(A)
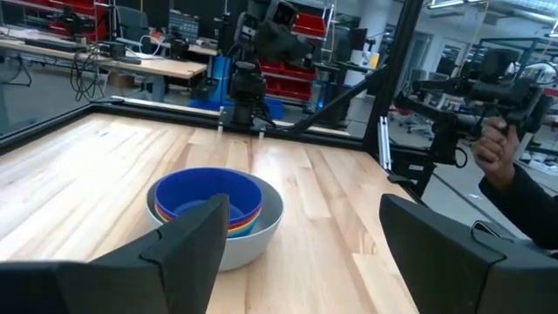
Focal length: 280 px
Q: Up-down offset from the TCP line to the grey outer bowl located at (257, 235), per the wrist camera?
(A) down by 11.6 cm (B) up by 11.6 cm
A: (A)
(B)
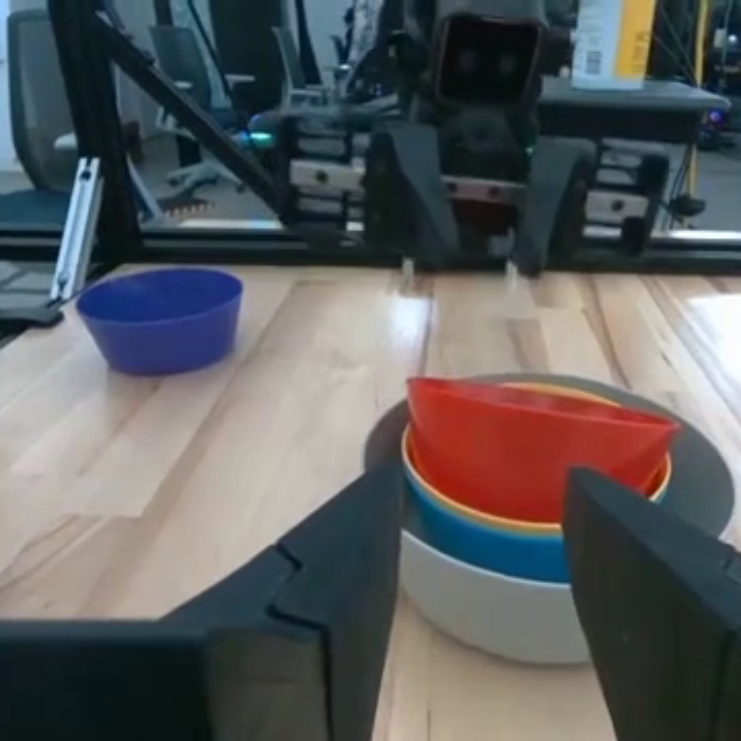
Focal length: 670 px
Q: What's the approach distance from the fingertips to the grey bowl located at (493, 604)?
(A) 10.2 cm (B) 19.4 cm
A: (A)
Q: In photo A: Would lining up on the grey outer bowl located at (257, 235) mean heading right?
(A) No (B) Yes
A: (A)
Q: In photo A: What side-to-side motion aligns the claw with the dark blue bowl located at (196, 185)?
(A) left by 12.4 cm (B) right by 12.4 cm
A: (A)
